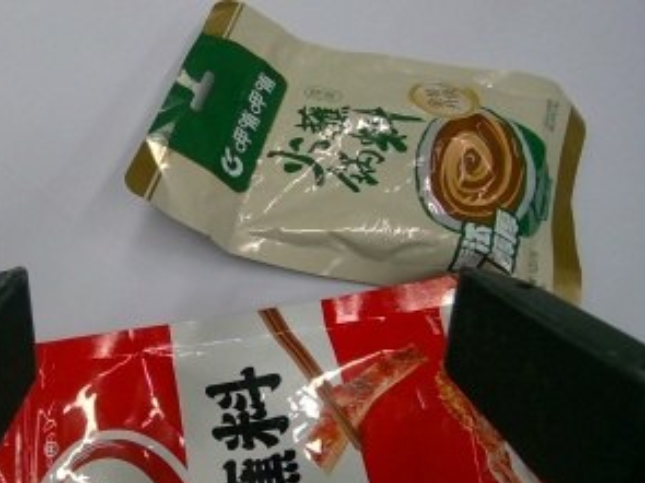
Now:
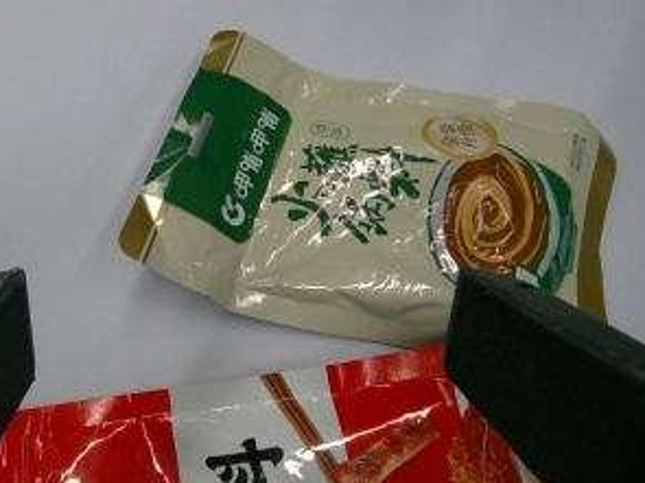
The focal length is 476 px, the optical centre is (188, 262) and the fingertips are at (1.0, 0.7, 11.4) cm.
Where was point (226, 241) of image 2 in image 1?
[226, 189]
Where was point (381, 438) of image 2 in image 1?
[373, 363]
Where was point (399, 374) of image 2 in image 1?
[390, 307]
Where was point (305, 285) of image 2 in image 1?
[300, 228]
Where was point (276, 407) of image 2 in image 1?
[273, 340]
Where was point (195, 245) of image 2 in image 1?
[197, 190]
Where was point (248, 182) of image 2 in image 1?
[246, 138]
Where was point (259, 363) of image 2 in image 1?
[257, 299]
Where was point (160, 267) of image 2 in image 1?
[164, 206]
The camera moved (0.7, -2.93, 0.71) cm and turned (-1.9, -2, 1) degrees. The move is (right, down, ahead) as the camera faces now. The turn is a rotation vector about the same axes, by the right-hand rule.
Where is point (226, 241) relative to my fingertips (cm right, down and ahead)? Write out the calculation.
In image 1: (226, 189)
Lens distortion: small
Corrected for the turn = (226, 189) rotated by (1.9, 2, -1) degrees = (242, 172)
Shift in y = 172 − 241 = -69 px
Pixels from centre = 172 − 262 = -90 px
Depth = (focal length × move down − pixels from centre × move ahead) / shift = (476 × (-2.93) − (-90) × 0.71) / (-69) = (-1394.68 − (-63.9)) / (-69) = -1330.78 / (-69) = 19.3 cm
Right of the camera = (x − centre x) × depth / focal length = (226 − 188) × 19.3 / 476 = 1.5 cm
Down from the camera = (y − centre y) × depth / focal length = (241 − 262) × 19.3 / 476 = -0.9 cm
Offset = (right, down, depth) − fingertips = (1.5, -0.9, 19.3) − (1.0, 0.7, 11.4) = (0.5, -1.6, 7.9) cm
Would closing now pinch that exact spot? no
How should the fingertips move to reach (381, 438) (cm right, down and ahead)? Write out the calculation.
In image 1: (373, 363)
Lens distortion: small
Corrected for the turn = (373, 363) rotated by (1.9, 2, -1) degrees = (393, 345)
Shift in y = 345 − 438 = -93 px
Pixels from centre = 345 − 262 = 83 px
Depth = (focal length × move down − pixels from centre × move ahead) / shift = (476 × (-2.93) − 83 × 0.71) / (-93) = (-1394.68 − 58.93) / (-93) = -1453.61 / (-93) = 15.6 cm
Right of the camera = (x − centre x) × depth / focal length = (381 − 188) × 15.6 / 476 = 6.3 cm
Down from the camera = (y − centre y) × depth / focal length = (438 − 262) × 15.6 / 476 = 5.8 cm
Offset = (right, down, depth) − fingertips = (6.3, 5.8, 15.6) − (1.0, 0.7, 11.4) = (5.3, 5.1, 4.2) cm
Would closing now pinch that exact spot? no
